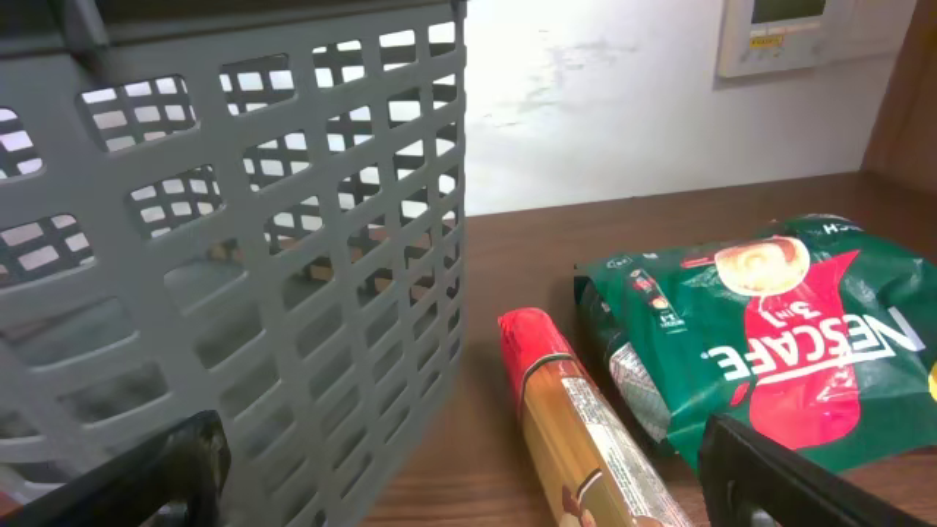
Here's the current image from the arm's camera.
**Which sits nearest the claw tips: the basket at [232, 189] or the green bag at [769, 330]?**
The basket.

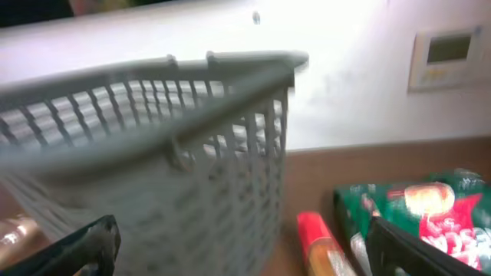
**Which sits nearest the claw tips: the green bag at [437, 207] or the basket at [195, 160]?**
The basket.

